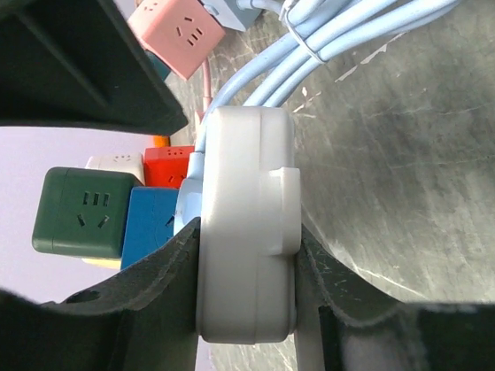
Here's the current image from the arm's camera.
**Question:** Listing the plug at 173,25 and the green cube at 81,215 by position from left to right, someone accidentally reversed the order. Which ended up first, the plug or the green cube at 81,215?
**Answer:** the plug

**Question:** If the green cube at 81,215 were exchanged with the plug, would the green cube at 81,215 have to travel rightward in the camera's view?
**Answer:** yes

